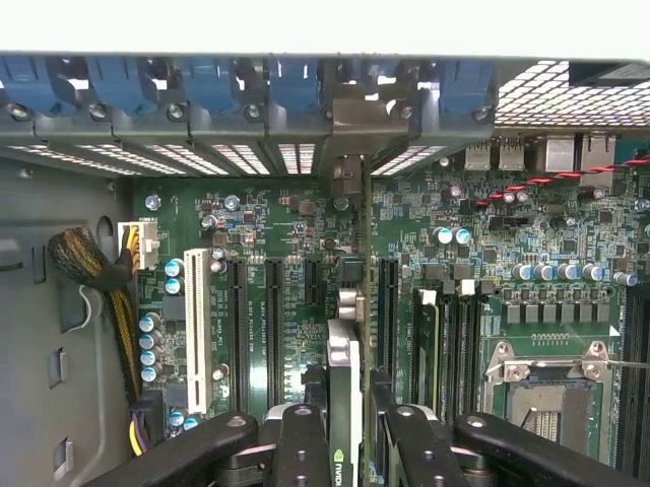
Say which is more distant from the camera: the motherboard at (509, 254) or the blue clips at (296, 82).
motherboard
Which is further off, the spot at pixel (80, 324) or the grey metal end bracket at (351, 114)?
spot at pixel (80, 324)
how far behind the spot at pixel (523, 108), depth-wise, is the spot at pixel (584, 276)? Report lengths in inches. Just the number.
2.8
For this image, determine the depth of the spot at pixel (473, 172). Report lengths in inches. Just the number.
8.6
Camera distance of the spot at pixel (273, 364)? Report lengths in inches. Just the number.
8.7
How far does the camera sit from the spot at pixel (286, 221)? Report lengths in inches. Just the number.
8.5
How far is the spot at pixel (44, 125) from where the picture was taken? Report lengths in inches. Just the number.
4.1
